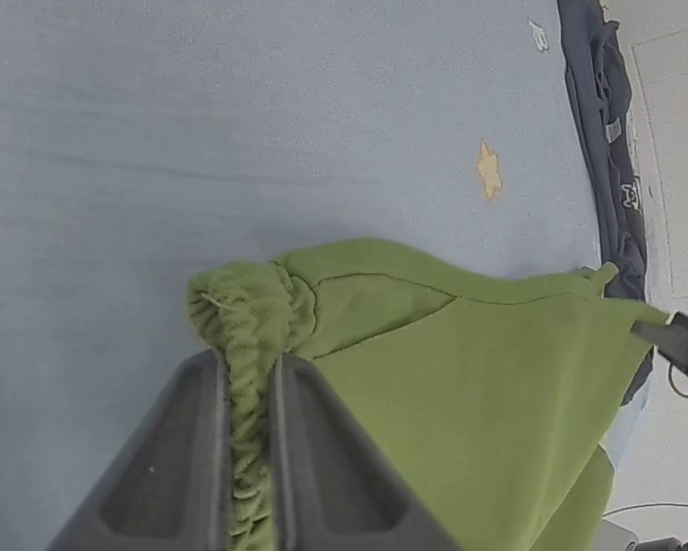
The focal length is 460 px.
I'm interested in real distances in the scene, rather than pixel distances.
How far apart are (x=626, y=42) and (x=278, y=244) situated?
993mm

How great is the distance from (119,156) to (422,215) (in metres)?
0.155

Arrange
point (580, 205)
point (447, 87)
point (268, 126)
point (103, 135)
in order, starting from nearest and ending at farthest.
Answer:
point (103, 135) < point (268, 126) < point (447, 87) < point (580, 205)

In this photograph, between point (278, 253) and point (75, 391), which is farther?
point (278, 253)

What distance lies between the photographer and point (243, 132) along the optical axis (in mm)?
147

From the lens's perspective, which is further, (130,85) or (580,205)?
(580,205)

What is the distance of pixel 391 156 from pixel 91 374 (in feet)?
0.512

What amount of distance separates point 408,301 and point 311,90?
3.57 inches

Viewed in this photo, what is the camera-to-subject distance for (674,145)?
2.669 ft

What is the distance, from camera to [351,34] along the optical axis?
0.630 ft

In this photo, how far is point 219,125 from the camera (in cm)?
13.9

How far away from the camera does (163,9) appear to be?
0.119 meters

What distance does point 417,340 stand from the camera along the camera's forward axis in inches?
7.65

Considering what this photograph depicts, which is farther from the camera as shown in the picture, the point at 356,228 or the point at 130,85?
the point at 356,228

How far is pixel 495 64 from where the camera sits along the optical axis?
32.2 centimetres

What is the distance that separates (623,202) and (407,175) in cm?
52.0

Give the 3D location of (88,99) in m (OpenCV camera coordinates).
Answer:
(-0.068, -0.044, 0.105)

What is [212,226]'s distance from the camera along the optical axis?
140mm

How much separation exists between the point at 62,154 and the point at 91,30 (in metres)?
0.037

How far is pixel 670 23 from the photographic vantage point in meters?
0.750

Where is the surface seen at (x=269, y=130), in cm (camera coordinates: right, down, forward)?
(-2.5, -5.0, 15.6)

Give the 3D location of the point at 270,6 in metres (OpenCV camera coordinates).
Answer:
(-0.025, -0.101, 0.154)

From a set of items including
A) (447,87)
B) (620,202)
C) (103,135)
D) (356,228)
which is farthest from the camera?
(620,202)
